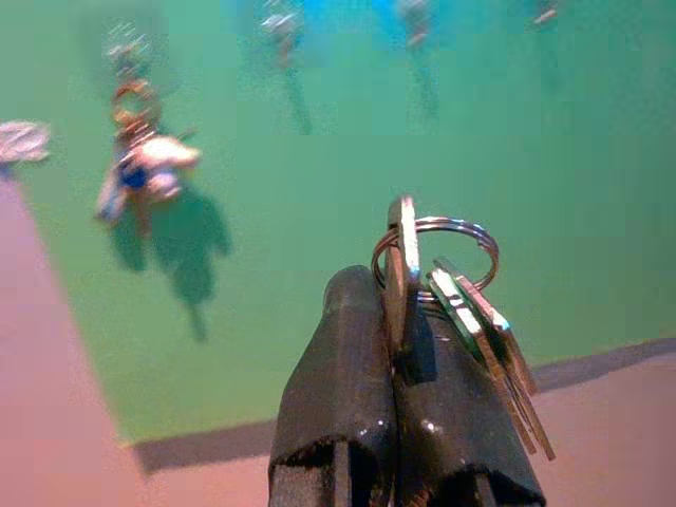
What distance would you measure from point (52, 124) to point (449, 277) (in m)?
0.277

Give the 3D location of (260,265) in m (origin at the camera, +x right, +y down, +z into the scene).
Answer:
(-0.059, 0.009, 0.312)

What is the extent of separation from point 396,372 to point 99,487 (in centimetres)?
43.3

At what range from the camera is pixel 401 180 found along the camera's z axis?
306 millimetres

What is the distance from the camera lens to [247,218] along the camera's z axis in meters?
0.298

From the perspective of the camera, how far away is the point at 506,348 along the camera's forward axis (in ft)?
0.228

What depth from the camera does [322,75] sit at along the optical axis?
0.895 ft

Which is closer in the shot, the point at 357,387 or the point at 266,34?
the point at 357,387

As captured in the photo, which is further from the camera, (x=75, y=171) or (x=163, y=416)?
(x=163, y=416)

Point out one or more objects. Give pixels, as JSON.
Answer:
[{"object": "ring", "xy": [448, 224]}]

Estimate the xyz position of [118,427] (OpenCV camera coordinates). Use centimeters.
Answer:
(-18.5, 14.5, 35.5)

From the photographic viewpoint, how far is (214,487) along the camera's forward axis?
0.407 m

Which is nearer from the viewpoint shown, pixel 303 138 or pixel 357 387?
pixel 357 387

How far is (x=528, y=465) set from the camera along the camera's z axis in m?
0.060

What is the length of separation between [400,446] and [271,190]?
0.249m

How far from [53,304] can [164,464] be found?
177mm

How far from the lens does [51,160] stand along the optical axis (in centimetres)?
26.6

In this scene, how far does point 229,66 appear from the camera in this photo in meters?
0.261
